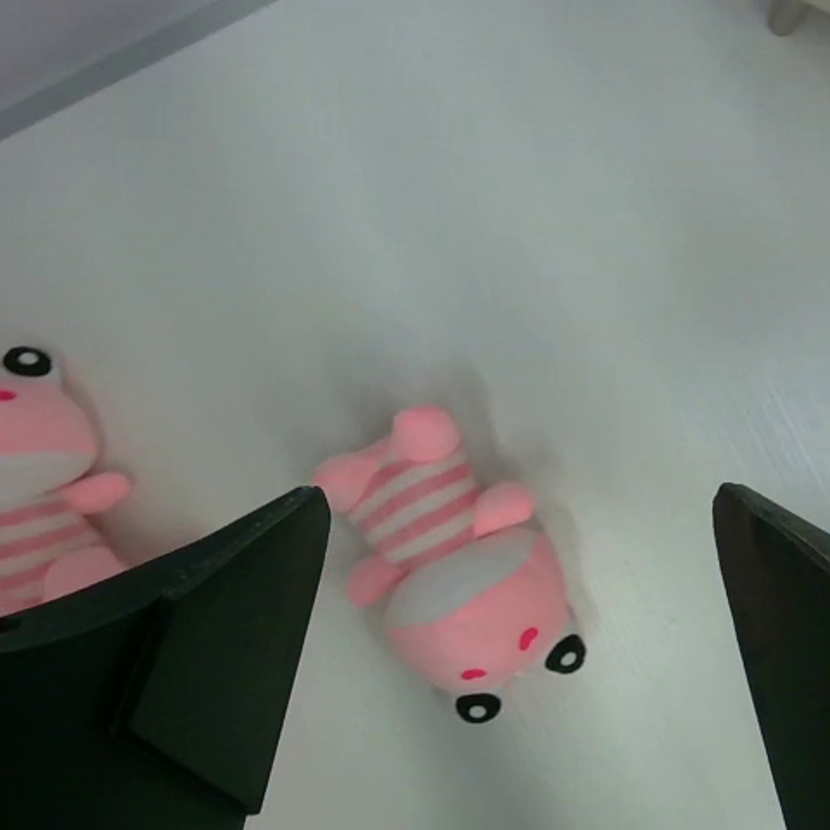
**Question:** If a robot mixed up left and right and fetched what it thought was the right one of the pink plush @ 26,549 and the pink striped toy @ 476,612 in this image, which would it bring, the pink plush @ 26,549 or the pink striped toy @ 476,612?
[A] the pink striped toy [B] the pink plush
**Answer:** [B]

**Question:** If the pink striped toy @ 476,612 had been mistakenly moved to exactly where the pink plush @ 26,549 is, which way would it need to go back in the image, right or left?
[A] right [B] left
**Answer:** [A]

